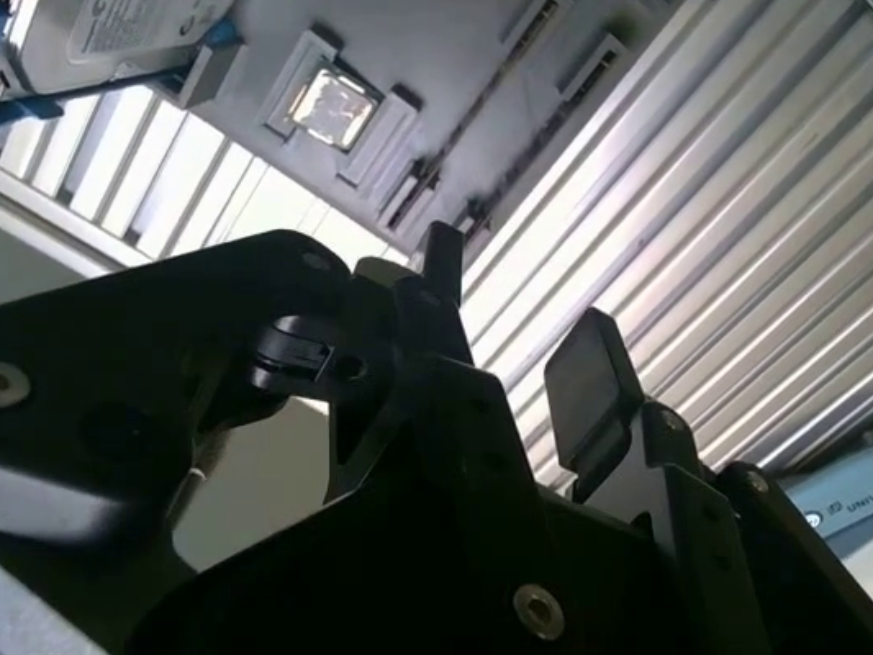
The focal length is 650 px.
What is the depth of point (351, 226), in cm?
36.7
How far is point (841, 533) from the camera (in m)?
0.42
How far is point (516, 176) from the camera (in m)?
0.34
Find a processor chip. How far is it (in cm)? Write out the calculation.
Pixel: (334, 108)
Edges: (316, 136), (352, 79)
Span in the image = √((352 - 316)² + (136 - 79)²) = 67 px
Actual span ≈ 3.4 cm
Depth = focal length × actual span / span in the image = 650 × 3.4 / 67 = 33.0 cm
